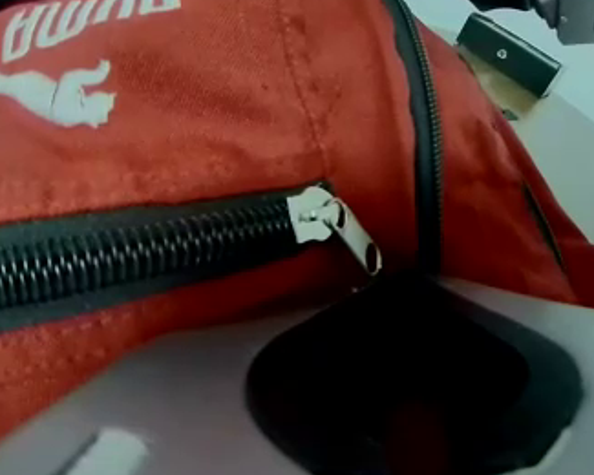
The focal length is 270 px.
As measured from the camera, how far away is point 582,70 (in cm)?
34.9

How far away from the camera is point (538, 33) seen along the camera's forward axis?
393mm

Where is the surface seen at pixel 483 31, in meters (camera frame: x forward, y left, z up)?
(0.378, -0.379, 0.425)

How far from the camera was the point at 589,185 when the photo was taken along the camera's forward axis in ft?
0.938

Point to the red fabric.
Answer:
(194, 119)

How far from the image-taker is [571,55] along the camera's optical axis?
1.160 ft

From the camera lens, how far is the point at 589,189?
0.925ft

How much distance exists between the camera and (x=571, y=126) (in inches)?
13.66

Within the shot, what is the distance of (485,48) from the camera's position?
0.395 metres

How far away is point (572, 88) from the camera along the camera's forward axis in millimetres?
393
